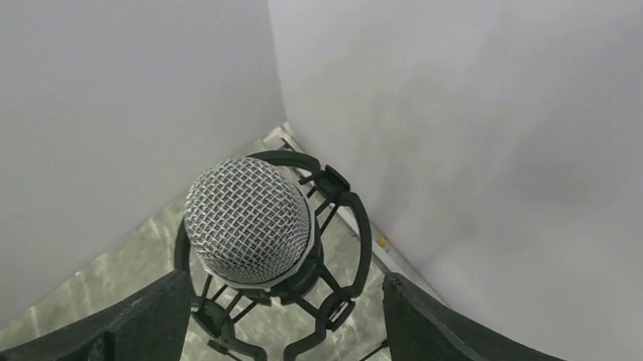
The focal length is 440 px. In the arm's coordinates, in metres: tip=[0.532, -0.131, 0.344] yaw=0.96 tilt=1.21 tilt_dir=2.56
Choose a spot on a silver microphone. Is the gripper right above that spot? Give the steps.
Silver microphone: pixel (249, 222)
Going straight down, the gripper lands at: (286, 285)
Gap right in the picture ≈ -0.012 m
Gap up in the picture ≈ 0.021 m
Picture right, in the arm's axes = (cos(yaw), sin(yaw)) = (cos(0.96), sin(0.96)) = (0.574, 0.819)
Picture up, in the arm's axes = (-sin(yaw), cos(yaw)) = (-0.819, 0.574)
Move = gap right × picture right + gap up × picture up = -0.012 × (0.574, 0.819) + 0.021 × (-0.819, 0.574) = (-0.024, 0.002) m
Target = tip + move = (0.532, -0.131) + (-0.024, 0.002) = (0.508, -0.129) m
Distance to move = √((-0.024)² + 0.002²) = 0.024 m
Lined up (within 0.02 m)? 0.024 ≥ 0.02, so no
